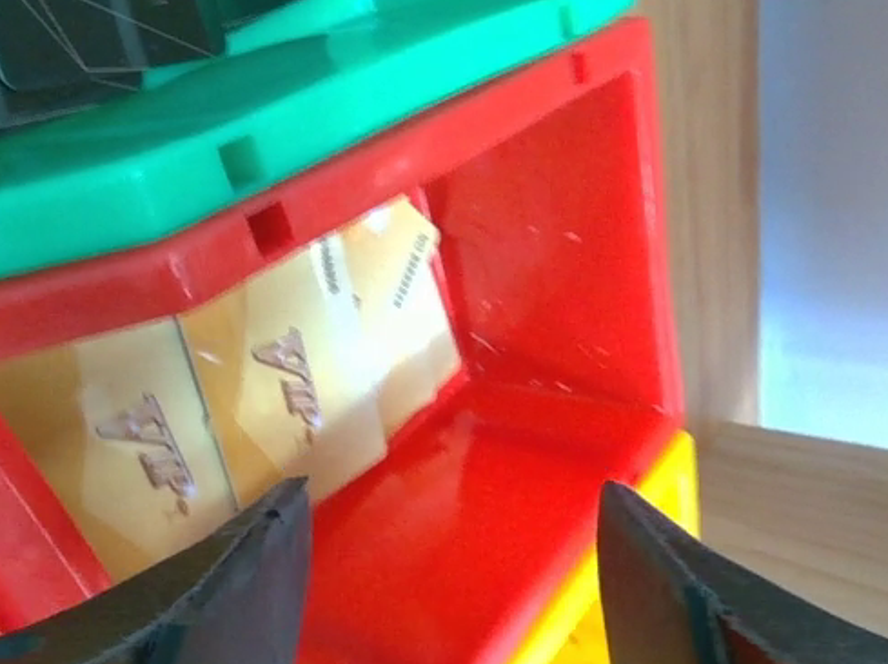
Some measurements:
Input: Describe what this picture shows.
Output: Colourful plastic bins in green, red and yellow are stacked on a wooden surface, with gold VIP cards in the red one and dark gripper fingers in front.
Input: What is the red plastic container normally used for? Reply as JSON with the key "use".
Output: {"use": "storing and sorting small items"}
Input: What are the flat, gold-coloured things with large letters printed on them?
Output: VIP cards
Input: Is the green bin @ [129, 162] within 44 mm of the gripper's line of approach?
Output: nope
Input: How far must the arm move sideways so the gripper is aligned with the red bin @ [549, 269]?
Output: 27 mm right to line up with the red bin @ [549, 269].
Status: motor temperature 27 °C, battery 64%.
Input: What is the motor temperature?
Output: The motor temperature is 27 °C.
